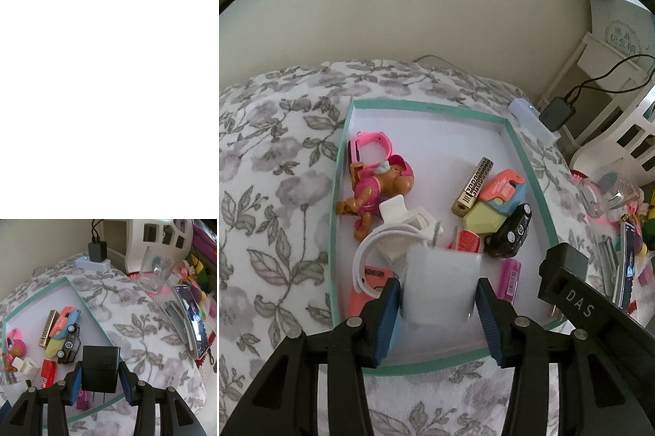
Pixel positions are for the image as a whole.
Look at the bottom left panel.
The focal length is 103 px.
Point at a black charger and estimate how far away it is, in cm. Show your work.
Location: (100, 367)
Endpoints: (81, 367), (118, 370)
Size in the image = √((118 - 81)² + (370 - 367)²) = 37 px
Actual size ≈ 3.8 cm
Distance from the camera = focal length · actual size / size in the image = 103 · 3.8 / 37 = 10.6 cm
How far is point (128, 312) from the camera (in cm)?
20.1
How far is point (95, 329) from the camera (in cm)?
19.0
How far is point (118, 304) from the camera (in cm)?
21.2
